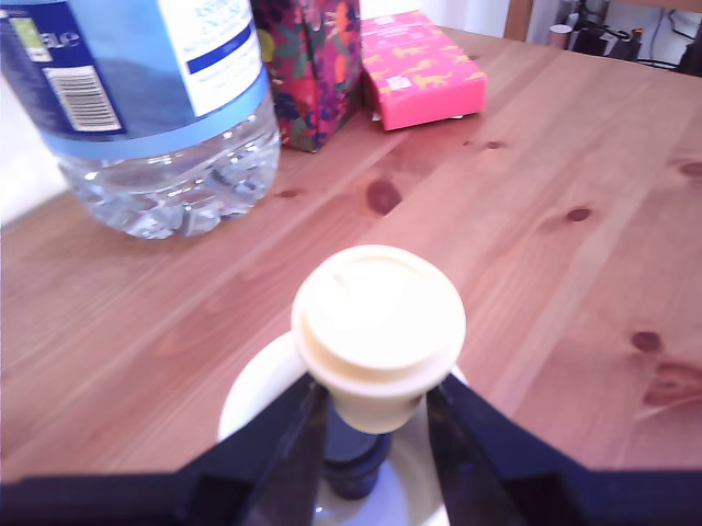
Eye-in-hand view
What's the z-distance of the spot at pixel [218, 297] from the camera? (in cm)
30.8cm.
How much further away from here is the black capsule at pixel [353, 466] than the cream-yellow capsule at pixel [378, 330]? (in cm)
7.9cm.
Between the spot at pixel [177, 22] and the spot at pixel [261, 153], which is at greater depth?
The spot at pixel [261, 153].
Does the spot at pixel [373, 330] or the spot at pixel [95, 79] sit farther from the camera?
The spot at pixel [95, 79].
